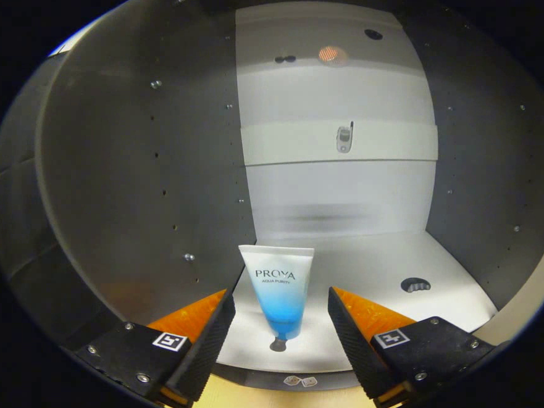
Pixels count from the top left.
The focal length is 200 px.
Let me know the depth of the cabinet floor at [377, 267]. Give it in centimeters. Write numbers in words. twenty-five centimetres
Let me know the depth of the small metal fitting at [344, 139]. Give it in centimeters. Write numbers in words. twenty-nine centimetres
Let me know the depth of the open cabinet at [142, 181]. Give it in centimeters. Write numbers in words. eleven centimetres
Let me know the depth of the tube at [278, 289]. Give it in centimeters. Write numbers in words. thirteen centimetres
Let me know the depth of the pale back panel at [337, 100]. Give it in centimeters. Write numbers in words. twenty-seven centimetres
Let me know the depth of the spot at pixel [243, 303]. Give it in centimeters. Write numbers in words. twenty-two centimetres
